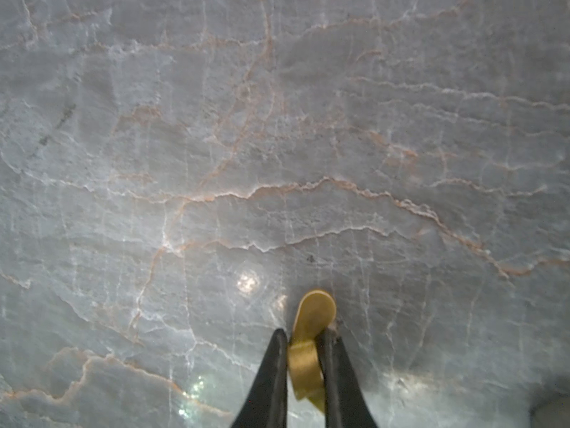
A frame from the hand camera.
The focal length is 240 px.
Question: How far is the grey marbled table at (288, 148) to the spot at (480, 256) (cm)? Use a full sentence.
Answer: In the real scene, the grey marbled table at (288, 148) and the spot at (480, 256) are separated by 8 centimeters, point to point.

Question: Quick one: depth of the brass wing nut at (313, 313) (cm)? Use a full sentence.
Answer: The estimated depth of the brass wing nut at (313, 313) from the camera is 10 centimeters.

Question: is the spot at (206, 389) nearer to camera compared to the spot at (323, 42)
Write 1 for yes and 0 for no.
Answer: 0

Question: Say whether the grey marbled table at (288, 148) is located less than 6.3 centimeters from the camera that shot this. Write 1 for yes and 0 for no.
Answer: 0

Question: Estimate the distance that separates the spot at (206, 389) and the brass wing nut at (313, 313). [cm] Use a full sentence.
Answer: The distance separating the spot at (206, 389) and the brass wing nut at (313, 313) is roughly 7 centimeters.

